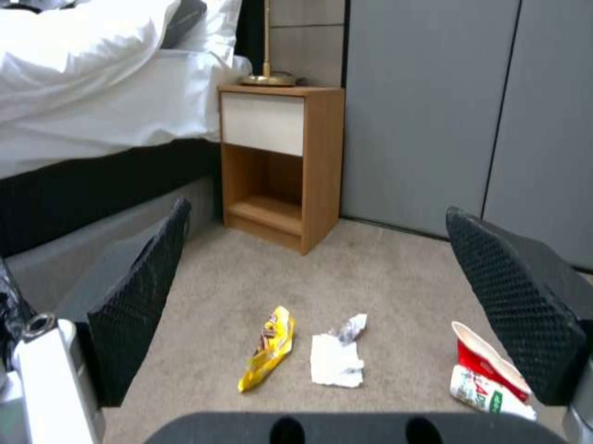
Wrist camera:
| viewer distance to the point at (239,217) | 119 cm |
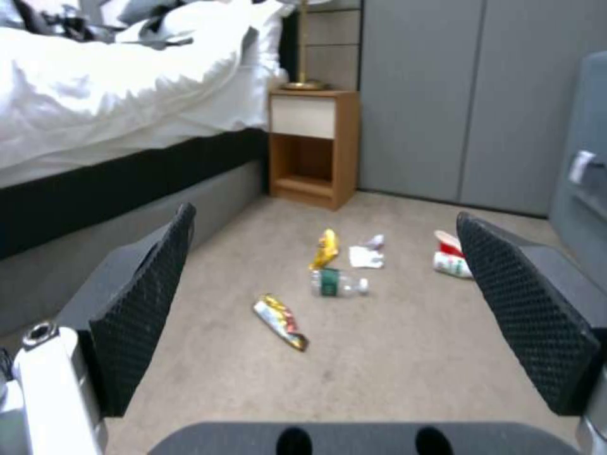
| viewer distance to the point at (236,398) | 61 cm |
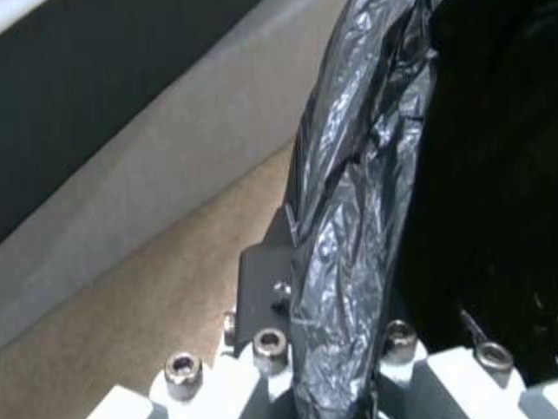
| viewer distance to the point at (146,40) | 39 cm |
